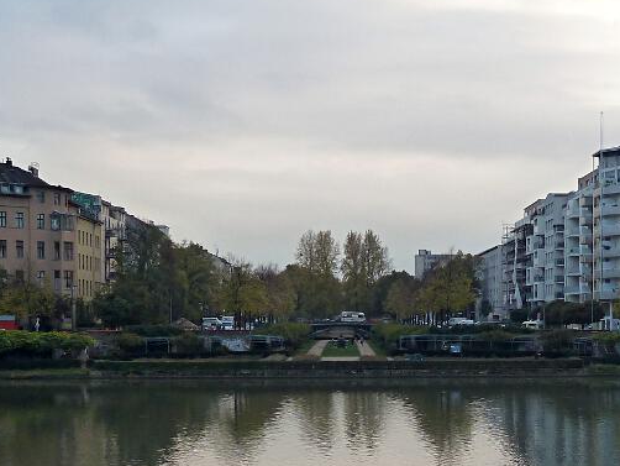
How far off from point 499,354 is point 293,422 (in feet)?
96.2

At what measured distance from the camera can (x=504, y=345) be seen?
65.5m

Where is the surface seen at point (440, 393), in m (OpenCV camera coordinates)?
(7.14, 8.82, 51.20)

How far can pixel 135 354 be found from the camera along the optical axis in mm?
61443

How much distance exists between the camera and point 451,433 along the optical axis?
35162 millimetres

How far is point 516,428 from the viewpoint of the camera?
120 ft

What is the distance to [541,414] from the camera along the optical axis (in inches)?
1613

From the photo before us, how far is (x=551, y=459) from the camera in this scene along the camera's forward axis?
28.6 meters

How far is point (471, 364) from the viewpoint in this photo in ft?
195

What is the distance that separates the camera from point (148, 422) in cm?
3897

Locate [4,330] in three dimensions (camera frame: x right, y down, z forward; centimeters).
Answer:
(-1966, 640, 6158)

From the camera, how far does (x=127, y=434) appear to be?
115 feet

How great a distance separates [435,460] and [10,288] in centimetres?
5337

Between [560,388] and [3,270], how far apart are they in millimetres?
47261

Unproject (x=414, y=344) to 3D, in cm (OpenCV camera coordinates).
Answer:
(753, 807, 6783)
